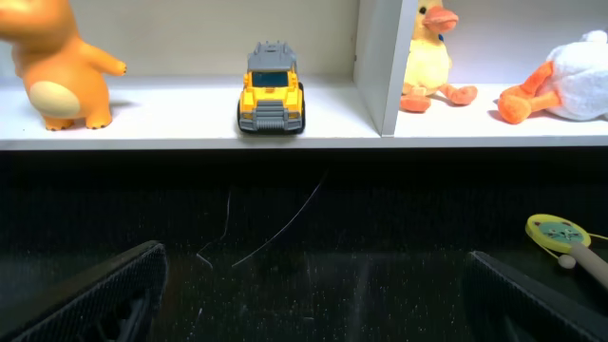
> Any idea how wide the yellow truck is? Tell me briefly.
Around 54 millimeters across.
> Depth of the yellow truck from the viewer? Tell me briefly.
Around 280 millimeters.
